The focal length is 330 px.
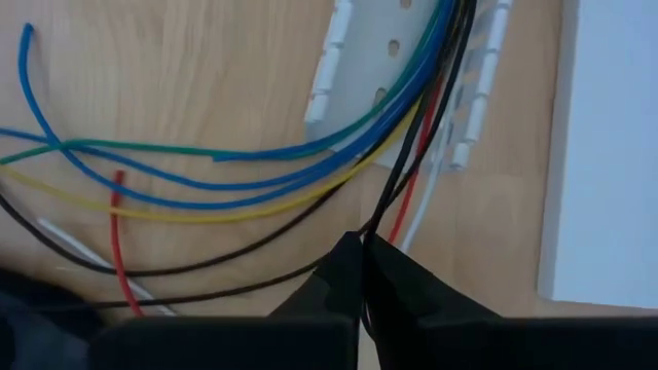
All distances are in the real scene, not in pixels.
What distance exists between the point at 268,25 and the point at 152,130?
0.218 feet

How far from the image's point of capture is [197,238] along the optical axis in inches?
5.42

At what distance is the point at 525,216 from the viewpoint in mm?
149

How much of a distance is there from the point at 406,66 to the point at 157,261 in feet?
0.44

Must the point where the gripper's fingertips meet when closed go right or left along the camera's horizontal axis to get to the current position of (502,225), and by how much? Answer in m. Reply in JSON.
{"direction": "right", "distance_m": 0.066}

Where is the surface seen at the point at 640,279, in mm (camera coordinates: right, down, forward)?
(137, 40, 146)

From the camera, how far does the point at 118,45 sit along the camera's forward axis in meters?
0.14

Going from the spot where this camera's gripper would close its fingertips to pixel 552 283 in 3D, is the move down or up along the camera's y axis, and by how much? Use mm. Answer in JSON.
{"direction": "down", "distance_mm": 23}

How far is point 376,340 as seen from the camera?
8.4 cm

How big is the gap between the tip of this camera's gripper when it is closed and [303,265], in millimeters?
40

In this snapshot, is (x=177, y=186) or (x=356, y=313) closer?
(x=356, y=313)

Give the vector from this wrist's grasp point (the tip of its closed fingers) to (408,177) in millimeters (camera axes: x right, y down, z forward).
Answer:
(23, -24, 32)

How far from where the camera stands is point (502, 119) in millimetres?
150

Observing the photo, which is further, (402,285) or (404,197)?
(404,197)

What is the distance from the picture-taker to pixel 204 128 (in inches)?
5.50

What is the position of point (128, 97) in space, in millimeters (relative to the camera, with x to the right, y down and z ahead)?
(-85, -38, 138)

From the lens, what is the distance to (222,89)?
0.462 ft

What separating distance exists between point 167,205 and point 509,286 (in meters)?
0.15

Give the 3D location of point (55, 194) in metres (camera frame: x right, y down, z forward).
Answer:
(-0.113, 0.003, 0.134)

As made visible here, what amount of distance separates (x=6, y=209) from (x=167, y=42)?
9.2 cm

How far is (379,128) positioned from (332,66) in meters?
0.03

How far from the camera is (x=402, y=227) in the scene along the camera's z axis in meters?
0.14

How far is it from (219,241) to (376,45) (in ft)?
0.35

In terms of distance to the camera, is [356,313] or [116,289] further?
[116,289]

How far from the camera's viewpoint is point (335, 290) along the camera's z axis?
0.07 meters
